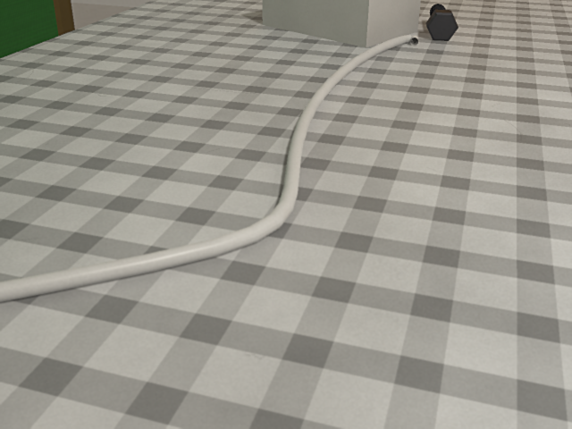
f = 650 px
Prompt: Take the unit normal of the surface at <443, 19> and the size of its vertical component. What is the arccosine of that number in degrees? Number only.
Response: 88

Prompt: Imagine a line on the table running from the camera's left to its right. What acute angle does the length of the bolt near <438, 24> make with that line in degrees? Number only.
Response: 82

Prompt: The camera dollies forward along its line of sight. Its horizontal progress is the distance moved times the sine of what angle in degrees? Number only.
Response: 61

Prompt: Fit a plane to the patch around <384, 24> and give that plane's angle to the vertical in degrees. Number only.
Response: 0

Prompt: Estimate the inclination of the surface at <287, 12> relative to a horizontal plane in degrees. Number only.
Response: 90

